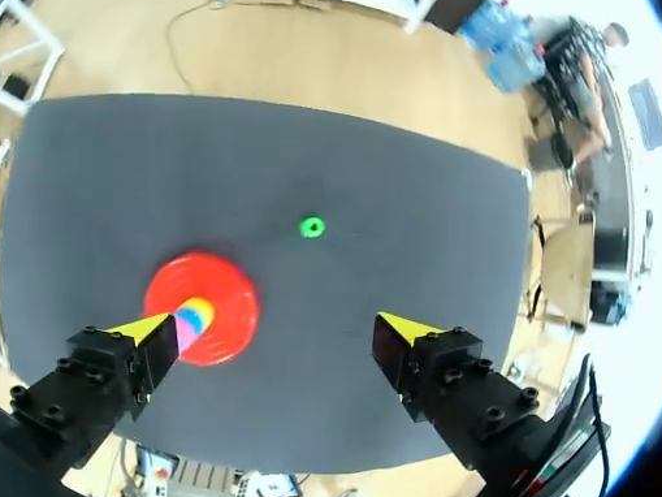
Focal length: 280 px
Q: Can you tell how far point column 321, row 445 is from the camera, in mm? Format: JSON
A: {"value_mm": 430}
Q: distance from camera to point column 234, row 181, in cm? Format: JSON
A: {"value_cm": 37.9}
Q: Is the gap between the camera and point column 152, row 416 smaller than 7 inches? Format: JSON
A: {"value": false}
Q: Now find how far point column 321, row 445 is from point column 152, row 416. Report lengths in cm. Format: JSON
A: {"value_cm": 32.1}
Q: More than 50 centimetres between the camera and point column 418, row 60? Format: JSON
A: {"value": true}
